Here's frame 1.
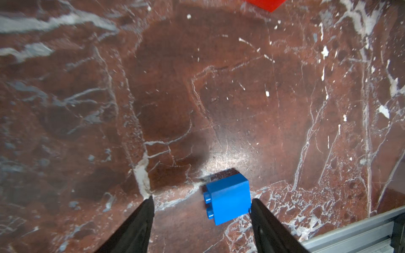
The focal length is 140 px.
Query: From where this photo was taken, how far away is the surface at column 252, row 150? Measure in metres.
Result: Maybe 0.149 metres.
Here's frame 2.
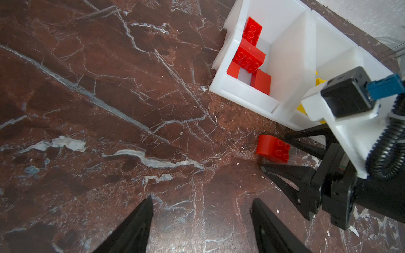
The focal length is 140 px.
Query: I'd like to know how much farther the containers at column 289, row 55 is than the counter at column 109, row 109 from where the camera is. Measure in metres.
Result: I'd say 0.055 metres.
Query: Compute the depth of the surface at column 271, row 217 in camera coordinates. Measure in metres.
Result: Roughly 0.074 metres.
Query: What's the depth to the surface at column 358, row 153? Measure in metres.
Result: 0.137 metres, roughly.
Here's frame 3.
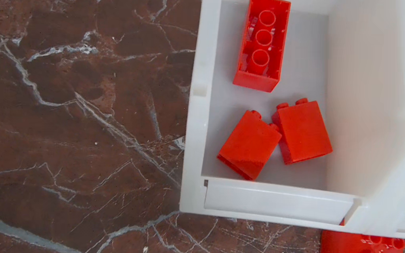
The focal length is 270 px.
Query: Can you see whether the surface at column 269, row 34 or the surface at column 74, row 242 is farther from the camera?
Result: The surface at column 269, row 34 lies farther out.
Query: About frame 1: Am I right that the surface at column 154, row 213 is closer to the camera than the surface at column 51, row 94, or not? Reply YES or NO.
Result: NO
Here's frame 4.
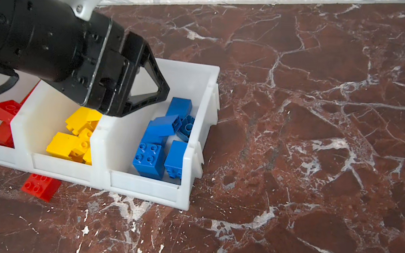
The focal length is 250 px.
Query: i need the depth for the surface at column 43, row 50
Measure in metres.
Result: That's 0.187 metres.
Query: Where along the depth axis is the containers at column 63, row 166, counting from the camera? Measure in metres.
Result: I'd estimate 0.339 metres.
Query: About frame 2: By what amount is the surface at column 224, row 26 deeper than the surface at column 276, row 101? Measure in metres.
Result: The gap is 0.048 metres.
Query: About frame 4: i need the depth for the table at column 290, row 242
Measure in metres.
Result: 0.283 metres or so.
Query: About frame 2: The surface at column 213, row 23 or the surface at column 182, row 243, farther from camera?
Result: It's the surface at column 213, row 23.
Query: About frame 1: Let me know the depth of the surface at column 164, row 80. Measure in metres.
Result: Close to 0.119 metres.
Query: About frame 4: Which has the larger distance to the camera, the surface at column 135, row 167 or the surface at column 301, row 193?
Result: The surface at column 135, row 167 is the farther one.
